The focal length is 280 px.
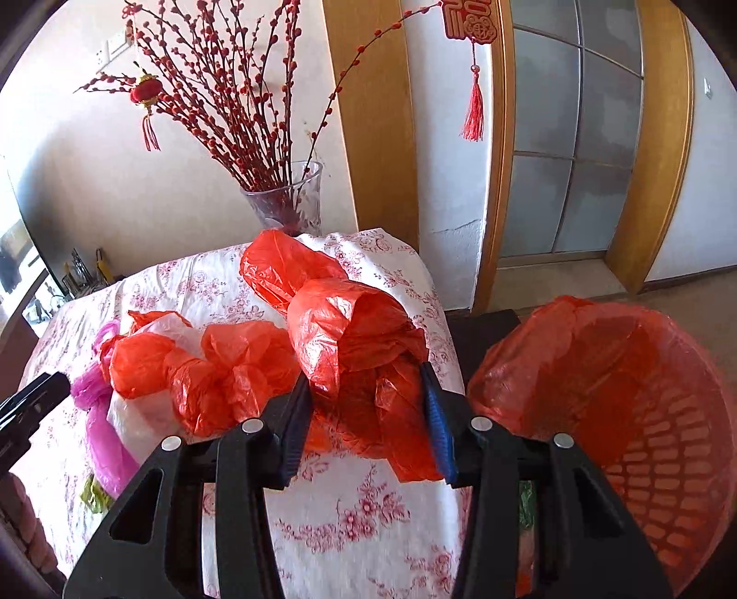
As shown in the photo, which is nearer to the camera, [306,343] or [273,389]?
[306,343]

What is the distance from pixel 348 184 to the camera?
0.673 meters

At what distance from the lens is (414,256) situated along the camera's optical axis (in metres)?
0.276

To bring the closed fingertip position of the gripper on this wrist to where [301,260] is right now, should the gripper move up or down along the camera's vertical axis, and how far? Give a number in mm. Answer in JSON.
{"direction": "up", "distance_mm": 57}

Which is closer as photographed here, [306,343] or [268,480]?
[268,480]

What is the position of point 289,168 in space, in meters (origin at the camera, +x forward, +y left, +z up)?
(0.395, 0.121, 0.201)

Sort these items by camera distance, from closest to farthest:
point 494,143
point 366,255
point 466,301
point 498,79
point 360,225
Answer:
1. point 366,255
2. point 498,79
3. point 494,143
4. point 360,225
5. point 466,301

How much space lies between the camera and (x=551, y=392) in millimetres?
148

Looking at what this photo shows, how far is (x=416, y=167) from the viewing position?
2.114ft

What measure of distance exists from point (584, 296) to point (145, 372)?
1.479 m

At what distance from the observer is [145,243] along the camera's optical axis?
2.425ft

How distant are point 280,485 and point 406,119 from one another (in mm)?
670

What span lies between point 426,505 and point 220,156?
457 mm

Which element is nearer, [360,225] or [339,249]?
[339,249]

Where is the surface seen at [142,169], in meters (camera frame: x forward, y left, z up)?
(0.563, 0.651, 0.377)

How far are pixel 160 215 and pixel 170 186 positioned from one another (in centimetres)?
11.5

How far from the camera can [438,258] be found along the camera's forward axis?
849mm

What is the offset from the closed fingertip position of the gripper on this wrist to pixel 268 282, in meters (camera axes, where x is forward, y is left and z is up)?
(0.012, 0.052, 0.045)

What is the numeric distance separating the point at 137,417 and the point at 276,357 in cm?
10.9

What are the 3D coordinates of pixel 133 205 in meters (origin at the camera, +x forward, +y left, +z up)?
(0.635, 0.740, 0.298)

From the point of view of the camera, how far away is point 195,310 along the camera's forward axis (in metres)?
0.252

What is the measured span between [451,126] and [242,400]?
68.8 cm

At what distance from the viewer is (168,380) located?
0.142 meters

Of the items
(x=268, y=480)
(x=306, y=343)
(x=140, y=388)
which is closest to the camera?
(x=268, y=480)

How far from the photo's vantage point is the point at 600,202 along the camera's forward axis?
97.3 cm

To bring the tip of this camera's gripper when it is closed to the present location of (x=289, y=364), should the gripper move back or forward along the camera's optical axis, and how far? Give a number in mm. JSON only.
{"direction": "forward", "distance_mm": 52}

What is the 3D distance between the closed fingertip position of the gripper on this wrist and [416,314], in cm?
9.3
